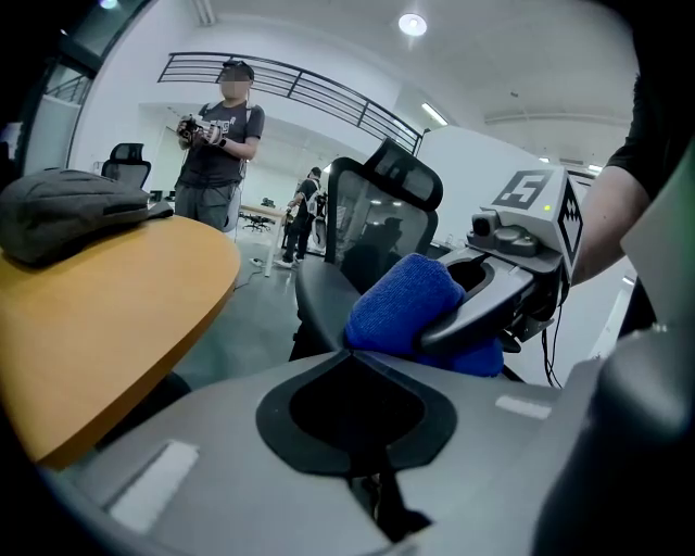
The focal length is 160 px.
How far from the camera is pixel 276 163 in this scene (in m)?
3.623

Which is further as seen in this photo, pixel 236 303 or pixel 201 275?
pixel 236 303

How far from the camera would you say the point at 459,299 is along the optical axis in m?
0.104

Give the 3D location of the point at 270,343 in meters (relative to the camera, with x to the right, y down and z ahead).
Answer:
(-0.535, 0.482, 1.005)

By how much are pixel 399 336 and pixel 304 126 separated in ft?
12.292

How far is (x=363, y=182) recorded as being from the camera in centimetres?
51.0

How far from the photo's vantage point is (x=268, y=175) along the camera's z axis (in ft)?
12.123

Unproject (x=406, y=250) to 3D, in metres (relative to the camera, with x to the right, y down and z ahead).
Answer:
(0.237, -0.095, 0.656)

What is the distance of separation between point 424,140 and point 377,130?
118.9cm

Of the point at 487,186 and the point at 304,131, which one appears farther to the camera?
the point at 304,131

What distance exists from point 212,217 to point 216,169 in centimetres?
28.6

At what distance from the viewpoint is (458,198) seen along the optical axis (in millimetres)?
2215

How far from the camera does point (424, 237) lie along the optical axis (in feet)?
2.254

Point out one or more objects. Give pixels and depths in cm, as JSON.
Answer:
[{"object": "cloth", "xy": [404, 307], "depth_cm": 10.2}]

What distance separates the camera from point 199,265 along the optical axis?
0.815 feet

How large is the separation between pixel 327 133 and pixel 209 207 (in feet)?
9.888

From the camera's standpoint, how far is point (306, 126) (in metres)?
2.434

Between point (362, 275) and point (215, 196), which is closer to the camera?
point (362, 275)
